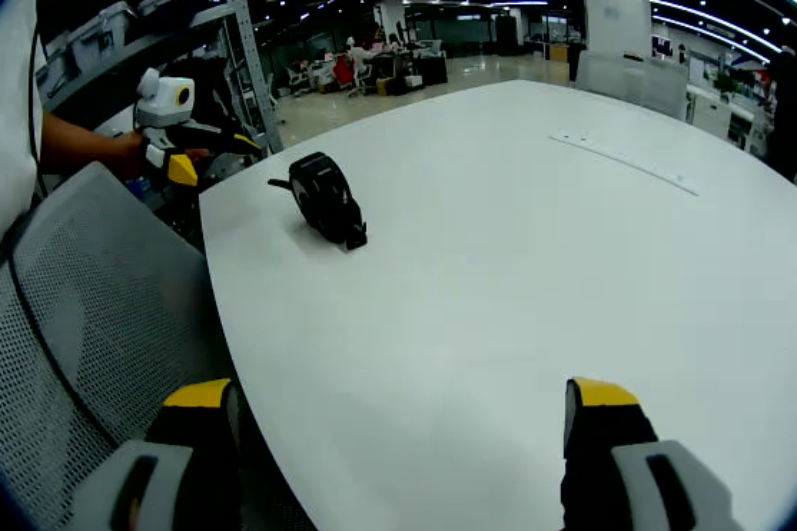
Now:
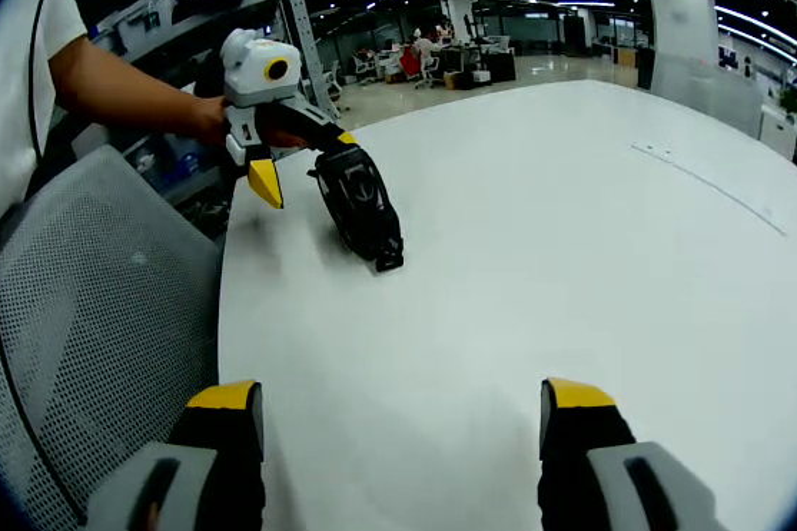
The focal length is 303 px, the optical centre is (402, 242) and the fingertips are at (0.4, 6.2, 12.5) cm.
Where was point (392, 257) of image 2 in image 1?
[359, 238]
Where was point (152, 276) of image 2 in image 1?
[152, 280]
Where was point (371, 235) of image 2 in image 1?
[340, 222]
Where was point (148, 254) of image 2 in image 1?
[145, 260]
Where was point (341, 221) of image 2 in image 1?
[314, 213]
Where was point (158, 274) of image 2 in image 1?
[159, 276]
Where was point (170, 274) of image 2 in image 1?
[169, 276]
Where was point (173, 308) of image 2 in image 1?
[178, 306]
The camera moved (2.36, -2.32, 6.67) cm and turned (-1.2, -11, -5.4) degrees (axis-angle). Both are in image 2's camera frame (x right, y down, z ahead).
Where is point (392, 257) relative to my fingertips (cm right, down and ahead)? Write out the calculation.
In image 1: (359, 238)
Lens distortion: small
Without the rotation = (359, 238) rotated by (1.2, 11, 5.4) degrees = (418, 230)
Shift in y = 230 - 257 = -27 px
Pixels from centre = 230 - 242 = -12 px
Depth = (focal length * move down - pixels from centre * move ahead) / shift = (303 * (-2.32) - (-12) * 6.67) / (-27) = (-702.96 - (-80.04)) / (-27) = -622.92 / (-27) = 23.1 cm
Right of the camera = (x - centre x) * depth / focal length = (392 - 402) * 23.1 / 303 = -0.8 cm
Down from the camera = (y - centre y) * depth / focal length = (257 - 242) * 23.1 / 303 = 1.1 cm
Offset = (right, down, depth) - fingertips = (-0.8, 1.1, 23.1) - (0.4, 6.2, 12.5) = (-1.2, -5.1, 10.6) cm
If I closed now, would that point be between the fingertips? no
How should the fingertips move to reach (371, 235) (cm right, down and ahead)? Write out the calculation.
In image 1: (340, 222)
Lens distortion: small
Without the rotation = (340, 222) rotated by (1.2, 11, 5.4) degrees = (401, 213)
Shift in x = 401 - 371 = 30 px
Pixels from centre = 401 - 402 = -1 px
Depth = (focal length * move right - pixels from centre * move ahead) / shift = (303 * 2.36 - (-1) * 6.67) / 30 = (715.08 - (-6.67)) / 30 = 721.75 / 30 = 24.1 cm
Right of the camera = (x - centre x) * depth / focal length = (371 - 402) * 24.1 / 303 = -2.5 cm
Down from the camera = (y - centre y) * depth / focal length = (235 - 242) * 24.1 / 303 = -0.6 cm
Offset = (right, down, depth) - fingertips = (-2.5, -0.6, 24.1) - (0.4, 6.2, 12.5) = (-2.9, -6.8, 11.6) cm
If I closed now, would that point be between the fingertips? no
